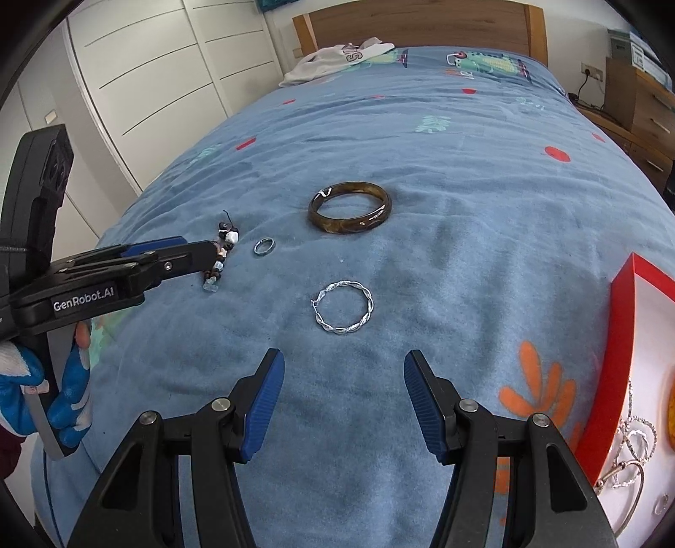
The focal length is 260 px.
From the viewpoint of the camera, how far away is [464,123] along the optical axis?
12.85 inches

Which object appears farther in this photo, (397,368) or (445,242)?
(445,242)

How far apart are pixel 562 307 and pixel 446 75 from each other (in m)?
0.936

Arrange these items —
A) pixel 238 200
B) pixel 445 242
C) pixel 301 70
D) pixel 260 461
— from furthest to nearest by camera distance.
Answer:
pixel 301 70, pixel 238 200, pixel 445 242, pixel 260 461

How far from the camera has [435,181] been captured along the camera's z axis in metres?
0.230

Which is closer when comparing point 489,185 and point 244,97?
point 489,185

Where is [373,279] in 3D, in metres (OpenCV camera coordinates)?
(0.020, -0.006, 0.177)

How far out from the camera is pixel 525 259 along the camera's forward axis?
158 mm

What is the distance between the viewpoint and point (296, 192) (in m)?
0.267

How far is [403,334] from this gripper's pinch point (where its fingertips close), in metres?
0.040

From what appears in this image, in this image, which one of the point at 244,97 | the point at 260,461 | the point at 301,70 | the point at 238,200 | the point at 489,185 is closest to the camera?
the point at 260,461

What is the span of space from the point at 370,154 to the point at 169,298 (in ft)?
0.934

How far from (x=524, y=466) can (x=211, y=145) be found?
2.578ft

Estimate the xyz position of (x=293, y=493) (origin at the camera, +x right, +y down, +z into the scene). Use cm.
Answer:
(-2.8, 11.4, 10.9)

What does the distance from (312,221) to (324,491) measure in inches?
8.14

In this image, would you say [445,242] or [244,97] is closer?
[445,242]

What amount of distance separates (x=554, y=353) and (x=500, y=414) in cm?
5.4

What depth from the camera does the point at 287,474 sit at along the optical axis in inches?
4.59

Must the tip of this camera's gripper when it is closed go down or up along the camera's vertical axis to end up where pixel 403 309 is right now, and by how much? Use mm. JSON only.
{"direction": "up", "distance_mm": 23}

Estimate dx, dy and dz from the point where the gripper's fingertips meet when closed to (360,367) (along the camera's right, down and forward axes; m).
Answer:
(0.008, 0.010, 0.015)

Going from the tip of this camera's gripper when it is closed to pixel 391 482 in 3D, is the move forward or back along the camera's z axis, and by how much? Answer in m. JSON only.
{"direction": "back", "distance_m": 0.026}

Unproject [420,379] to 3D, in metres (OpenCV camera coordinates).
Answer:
(0.029, 0.034, 0.090)

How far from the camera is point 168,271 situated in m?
0.125

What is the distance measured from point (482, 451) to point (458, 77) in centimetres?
99.8

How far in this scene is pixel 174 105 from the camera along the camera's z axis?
856 millimetres

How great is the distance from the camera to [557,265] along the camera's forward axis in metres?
0.149

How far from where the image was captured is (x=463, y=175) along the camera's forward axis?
23.0cm
